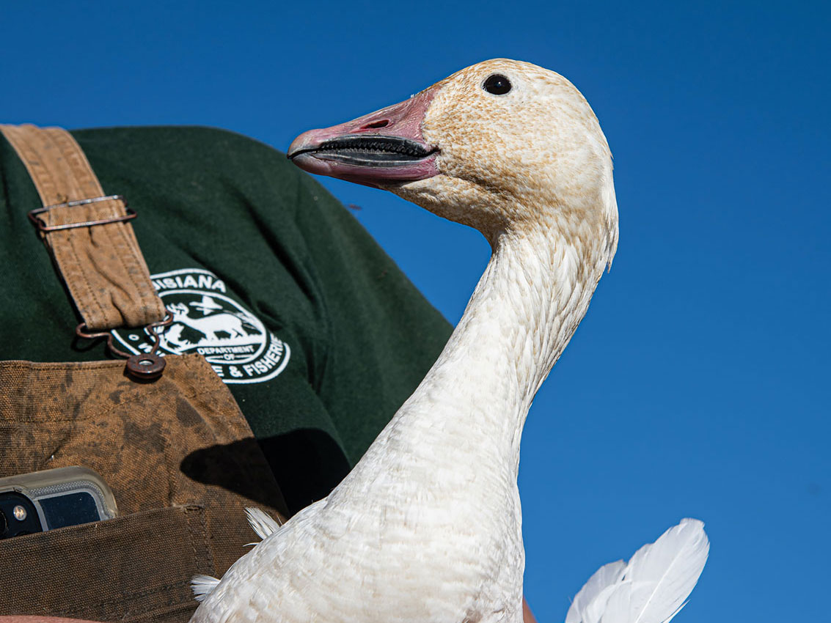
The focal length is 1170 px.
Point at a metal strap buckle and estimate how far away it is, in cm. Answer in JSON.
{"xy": [85, 223], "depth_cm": 59.3}
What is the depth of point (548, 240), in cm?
45.4
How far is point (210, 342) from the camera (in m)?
0.604
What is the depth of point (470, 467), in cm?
42.8
